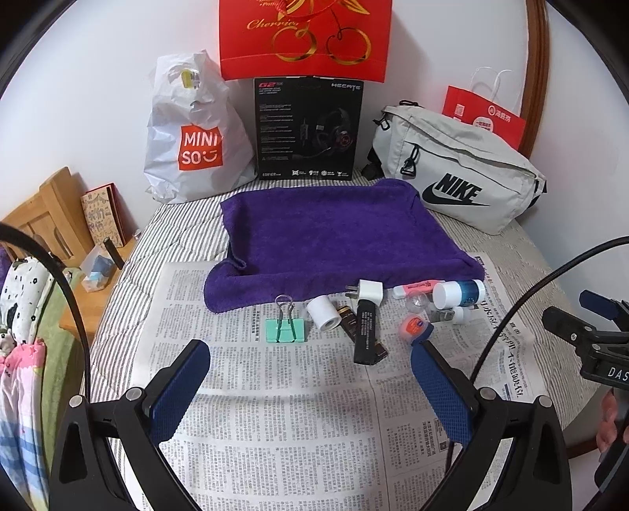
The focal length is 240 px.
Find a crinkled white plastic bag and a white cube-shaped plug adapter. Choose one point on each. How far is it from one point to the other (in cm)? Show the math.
Crinkled white plastic bag: at (196, 133), depth: about 33.7 cm
White cube-shaped plug adapter: at (368, 292), depth: about 27.7 cm
Gap in the image plane: about 37.9 cm
Depth gap = 33.7 - 27.7 = 6.0 cm
Total distance = sqrt(gap in the image plane^2 + depth gap^2) = sqrt(37.9^2 + 6.0^2) = 38.4 cm
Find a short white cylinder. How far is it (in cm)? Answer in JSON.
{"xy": [323, 312], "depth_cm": 25.6}
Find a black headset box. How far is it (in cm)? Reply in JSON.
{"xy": [309, 129], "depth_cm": 42.3}
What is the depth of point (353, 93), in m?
0.366
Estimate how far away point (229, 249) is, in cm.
30.7
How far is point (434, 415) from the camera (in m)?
0.194
